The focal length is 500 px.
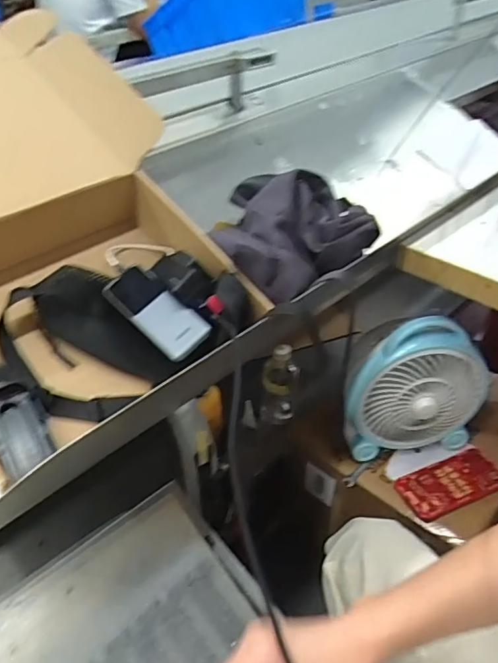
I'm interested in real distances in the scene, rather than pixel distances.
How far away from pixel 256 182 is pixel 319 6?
4.668 feet

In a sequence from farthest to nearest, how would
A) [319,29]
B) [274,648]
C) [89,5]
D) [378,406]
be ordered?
[89,5]
[319,29]
[378,406]
[274,648]

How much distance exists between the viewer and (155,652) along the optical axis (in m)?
0.535

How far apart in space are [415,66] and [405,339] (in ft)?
2.889

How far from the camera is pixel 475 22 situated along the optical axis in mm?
1574

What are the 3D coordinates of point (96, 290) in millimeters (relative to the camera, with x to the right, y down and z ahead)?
(-181, -48, 590)

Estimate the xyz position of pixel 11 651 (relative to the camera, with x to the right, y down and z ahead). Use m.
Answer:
(-0.247, 0.333, 0.500)

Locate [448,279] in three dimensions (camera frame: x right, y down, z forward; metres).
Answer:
(0.251, -0.065, 0.652)

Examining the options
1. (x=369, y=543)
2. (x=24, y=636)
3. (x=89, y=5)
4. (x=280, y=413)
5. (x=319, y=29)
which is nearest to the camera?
(x=24, y=636)

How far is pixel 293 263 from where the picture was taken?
601 mm

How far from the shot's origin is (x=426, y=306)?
4.759 feet

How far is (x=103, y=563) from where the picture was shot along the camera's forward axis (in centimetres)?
57.2

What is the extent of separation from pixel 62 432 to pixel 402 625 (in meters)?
0.350

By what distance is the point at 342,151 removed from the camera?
3.626 ft

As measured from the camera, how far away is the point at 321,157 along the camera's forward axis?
1052mm

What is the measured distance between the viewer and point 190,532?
0.616 metres

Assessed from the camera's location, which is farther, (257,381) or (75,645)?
(257,381)

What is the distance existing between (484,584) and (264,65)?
2.843 ft

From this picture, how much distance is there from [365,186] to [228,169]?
29.9 cm

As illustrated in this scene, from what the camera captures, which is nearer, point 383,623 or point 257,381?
point 383,623

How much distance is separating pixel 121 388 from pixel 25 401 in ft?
0.321

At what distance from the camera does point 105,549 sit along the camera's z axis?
0.580m

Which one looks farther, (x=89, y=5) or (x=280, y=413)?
(x=89, y=5)
